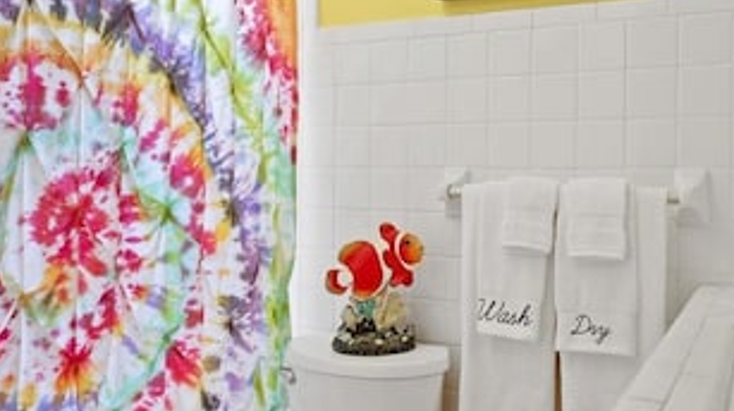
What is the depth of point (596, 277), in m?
1.402
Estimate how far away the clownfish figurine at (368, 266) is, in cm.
159.2
